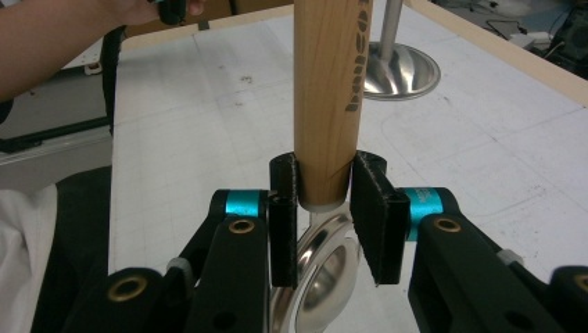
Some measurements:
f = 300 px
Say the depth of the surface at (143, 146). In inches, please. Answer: 12.8 inches.
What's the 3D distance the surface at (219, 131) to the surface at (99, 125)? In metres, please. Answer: 1.322 metres.
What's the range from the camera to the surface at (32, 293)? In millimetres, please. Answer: 276 millimetres.
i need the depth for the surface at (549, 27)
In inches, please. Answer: 77.0 inches.
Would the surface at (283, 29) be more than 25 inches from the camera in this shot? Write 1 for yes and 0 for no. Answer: 0
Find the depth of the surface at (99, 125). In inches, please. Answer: 54.0 inches.
